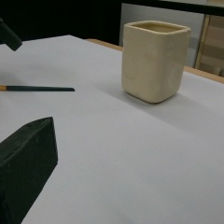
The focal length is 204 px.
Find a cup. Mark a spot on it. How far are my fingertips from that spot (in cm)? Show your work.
Where the fingertips would meet: at (148, 123), depth ≈ 11.2 cm
Cup: at (154, 60), depth ≈ 27.2 cm
Forward = object depth − fingertip depth = 27.2 − 11.2 = 16.0 cm
Right of the fingertips ≈ 2.1 cm
Down from the fingertips ≈ -7.6 cm
Distance = √(forward² + right² + down²) = √(16.0² + 2.1² + (-7.6)²) = 17.8 cm
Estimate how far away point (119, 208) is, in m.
0.17
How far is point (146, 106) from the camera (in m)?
0.31
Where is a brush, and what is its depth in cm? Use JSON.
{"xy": [22, 87], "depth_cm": 33.1}
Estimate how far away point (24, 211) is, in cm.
6.9
